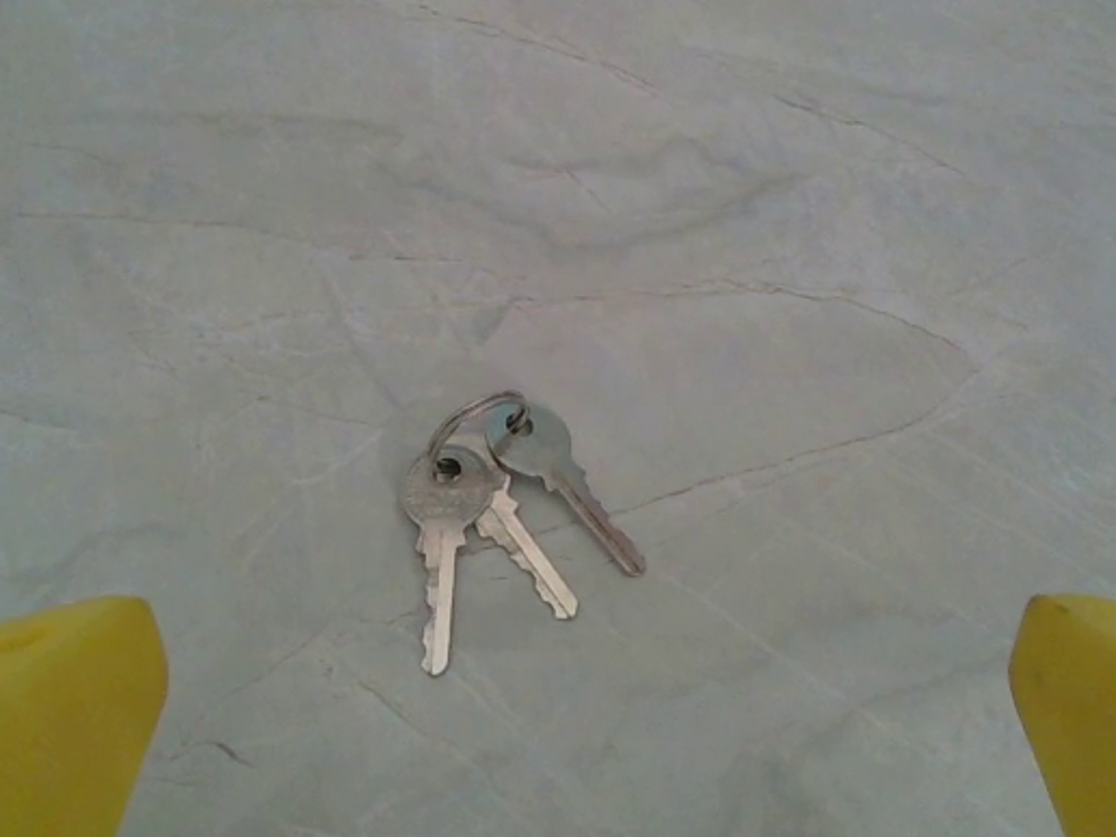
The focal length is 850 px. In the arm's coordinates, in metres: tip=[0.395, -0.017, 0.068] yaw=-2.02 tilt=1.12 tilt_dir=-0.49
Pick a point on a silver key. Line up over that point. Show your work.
Silver key: at (498, 524)
Going straight down, the gripper lands at: (564, 744)
Error right in the picture ≈ -0.012 m
Error up in the picture ≈ 0.036 m
Picture right, in the arm's axes = (cos(yaw), sin(yaw)) = (cos(-2.02), sin(-2.02)) = (-0.434, -0.901)
Picture up, in the arm's axes = (-sin(yaw), cos(yaw)) = (0.901, -0.434)
Move = error right · picture right + error up · picture up = -0.012 · (-0.434, -0.901) + 0.036 · (0.901, -0.434) = (0.038, -0.005) m
Goal = tip + move = (0.395, -0.017) + (0.038, -0.005) = (0.433, -0.022) m
Length of the move = √(0.038² + (-0.005)²) = 0.038 m
Lined up to begin with (within 0.02 m)? 0.038 ≥ 0.02, so no
